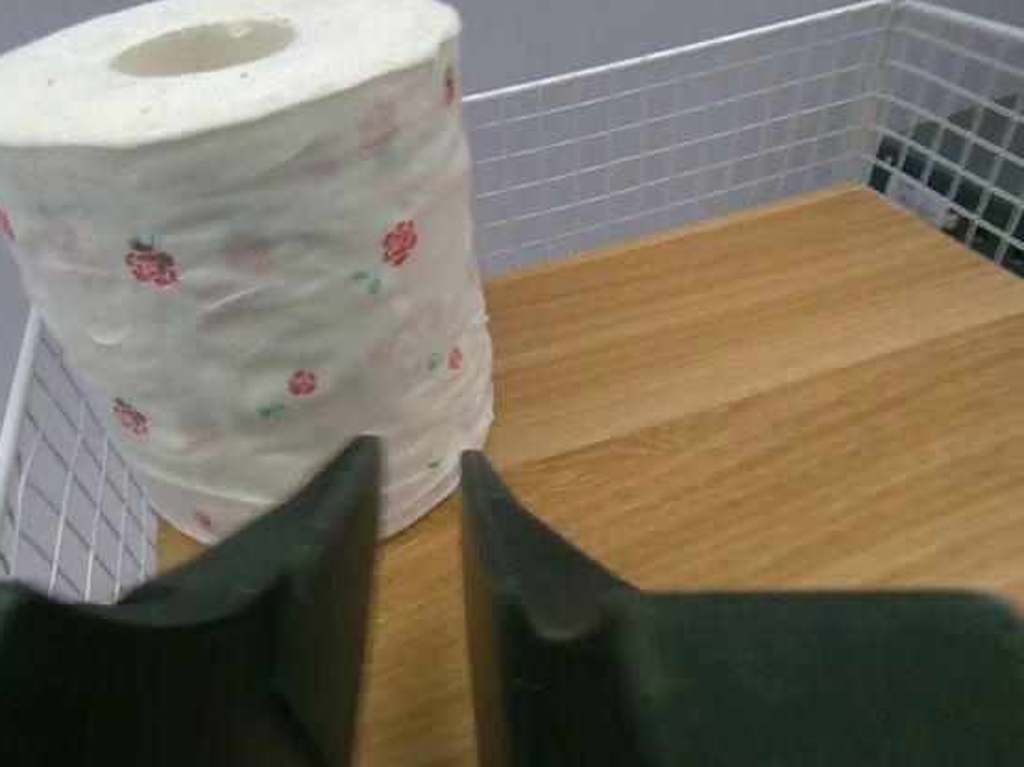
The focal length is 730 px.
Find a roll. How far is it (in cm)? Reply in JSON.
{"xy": [220, 174], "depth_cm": 12.2}
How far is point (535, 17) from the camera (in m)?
0.470
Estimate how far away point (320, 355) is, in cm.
14.9
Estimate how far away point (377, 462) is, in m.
0.147
